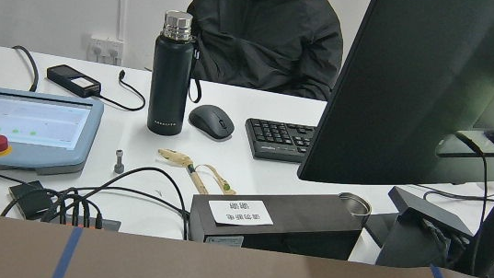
**Question:** Right or left: which way would the black bottle at (169, 74) need to move to be horizontally centred in the frame?
**Answer:** right

**Question:** Check this for me: is the black bottle at (169, 74) narrower than 13 cm? Return a boolean.
**Answer:** true

**Question:** To get to the seated person at (269, 15) in this view, which way must the black bottle at (169, 74) slide, left or right?
**Answer:** right

